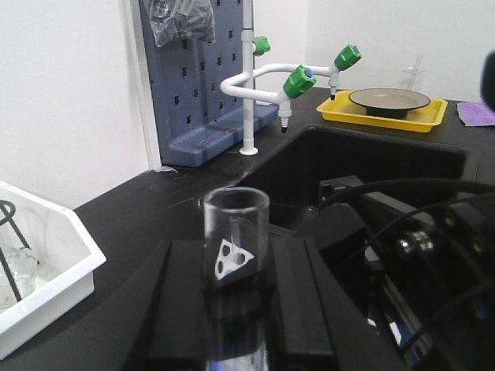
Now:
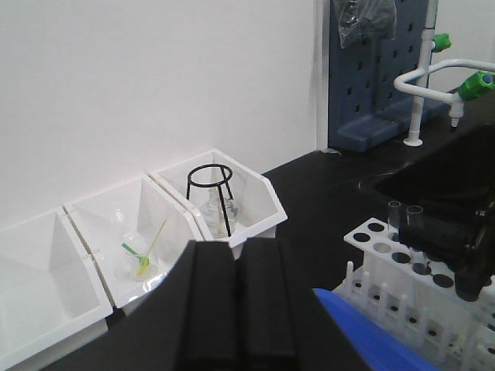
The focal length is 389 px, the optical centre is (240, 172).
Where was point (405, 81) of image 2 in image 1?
[231, 84]
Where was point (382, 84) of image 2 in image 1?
[211, 94]
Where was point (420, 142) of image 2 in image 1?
[255, 150]
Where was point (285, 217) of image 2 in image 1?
[103, 259]
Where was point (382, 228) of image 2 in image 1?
[229, 249]
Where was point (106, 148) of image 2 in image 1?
out of view
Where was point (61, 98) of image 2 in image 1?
out of view
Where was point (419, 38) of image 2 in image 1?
[240, 46]
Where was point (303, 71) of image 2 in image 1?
[117, 76]
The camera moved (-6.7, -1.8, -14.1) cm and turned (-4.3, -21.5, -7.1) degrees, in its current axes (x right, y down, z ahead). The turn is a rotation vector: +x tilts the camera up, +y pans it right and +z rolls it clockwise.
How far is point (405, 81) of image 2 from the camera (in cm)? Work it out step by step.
Same point in image 1: (231, 84)
Lens distortion: small
Corrected for the turn = (231, 84) rotated by (4.3, 21.5, 7.1) degrees = (399, 54)
Disparity in y = 54 − 81 = -27 px
Pixels from centre = 54 − 172 = -118 px
Depth = (focal length × move down − pixels from centre × move ahead) ÷ disparity = (389 × (-1.8) − (-118) × (-14.1)) ÷ (-27) = (-700.2 − 1663.8) ÷ (-27) = -2364 ÷ (-27) = 87.6 cm
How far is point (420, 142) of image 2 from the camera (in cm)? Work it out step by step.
Same point in image 1: (255, 150)
Lens distortion: small
Corrected for the turn = (255, 150) rotated by (4.3, 21.5, 7.1) degrees = (416, 129)
Disparity in y = 129 − 142 = -13 px
Pixels from centre = 129 − 172 = -43 px
Depth = (focal length × move down − pixels from centre × move ahead) ÷ disparity = (389 × (-1.8) − (-43) × (-14.1)) ÷ (-13) = (-700.2 − 606.3) ÷ (-13) = -1306.5 ÷ (-13) = 100.5 cm
